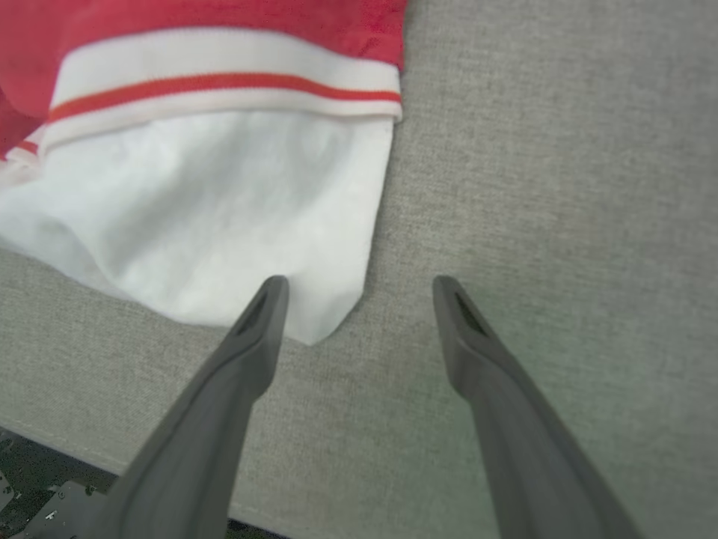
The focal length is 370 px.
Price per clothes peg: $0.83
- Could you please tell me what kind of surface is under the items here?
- A grey, woven-fabric surface
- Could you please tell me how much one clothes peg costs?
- One clothes peg costs $0.83.
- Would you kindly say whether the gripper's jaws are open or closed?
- Open
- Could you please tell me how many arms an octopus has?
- An octopus has eight arms.
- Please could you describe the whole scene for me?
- A red and white piece of fabric, with a red stripe along a white band, lies loosely on a grey woven surface at the upper left. Two grey gripper fingers reach in from the bottom, spread apart with nothing between their tips. A dark area with some grey shapes shows in the bottom left corner, beyond the edge of the surface.
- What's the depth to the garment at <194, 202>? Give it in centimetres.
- Approx. 9.5 centimeters.
